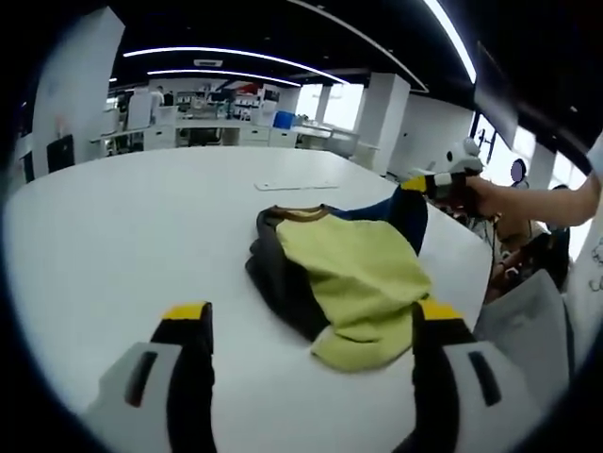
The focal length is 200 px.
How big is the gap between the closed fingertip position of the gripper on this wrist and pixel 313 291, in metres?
0.137

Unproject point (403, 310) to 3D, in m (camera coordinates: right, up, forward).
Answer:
(0.131, -0.126, 0.235)

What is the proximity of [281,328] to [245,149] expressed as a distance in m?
0.935

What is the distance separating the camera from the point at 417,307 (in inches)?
3.69

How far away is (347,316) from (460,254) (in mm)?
460

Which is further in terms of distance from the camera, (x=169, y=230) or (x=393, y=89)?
(x=393, y=89)

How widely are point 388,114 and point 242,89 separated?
498.8cm

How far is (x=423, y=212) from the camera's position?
341mm

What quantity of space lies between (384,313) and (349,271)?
76mm

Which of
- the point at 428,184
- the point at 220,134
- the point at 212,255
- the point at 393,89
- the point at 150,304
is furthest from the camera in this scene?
the point at 393,89

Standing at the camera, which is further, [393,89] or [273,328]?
[393,89]

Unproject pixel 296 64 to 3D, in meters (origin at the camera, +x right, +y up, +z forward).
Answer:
(-0.395, 4.396, 4.326)

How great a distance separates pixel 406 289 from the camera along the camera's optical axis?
249 millimetres

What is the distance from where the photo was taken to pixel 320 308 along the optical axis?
0.235 metres

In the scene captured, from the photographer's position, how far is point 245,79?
5.492 m

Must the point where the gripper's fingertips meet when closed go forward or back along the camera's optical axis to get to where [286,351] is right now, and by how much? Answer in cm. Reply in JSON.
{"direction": "forward", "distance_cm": 5.6}

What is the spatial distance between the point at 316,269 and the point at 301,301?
4.6 centimetres

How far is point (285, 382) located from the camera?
0.147 metres

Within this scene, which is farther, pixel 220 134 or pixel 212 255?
pixel 220 134

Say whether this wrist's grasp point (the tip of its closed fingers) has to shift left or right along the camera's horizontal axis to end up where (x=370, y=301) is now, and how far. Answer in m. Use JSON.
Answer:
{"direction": "right", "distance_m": 0.078}

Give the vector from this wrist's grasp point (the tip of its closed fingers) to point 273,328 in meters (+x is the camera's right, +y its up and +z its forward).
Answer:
(-0.040, -0.074, 0.078)

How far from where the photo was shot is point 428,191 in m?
0.316

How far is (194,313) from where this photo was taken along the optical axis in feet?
0.272

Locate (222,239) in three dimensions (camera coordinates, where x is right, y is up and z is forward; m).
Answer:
(-0.151, -0.032, 0.318)

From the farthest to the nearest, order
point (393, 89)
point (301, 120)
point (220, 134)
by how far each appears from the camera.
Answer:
point (301, 120) → point (393, 89) → point (220, 134)

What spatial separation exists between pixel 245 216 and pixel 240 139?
2.110 metres

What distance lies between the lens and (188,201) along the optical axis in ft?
1.304
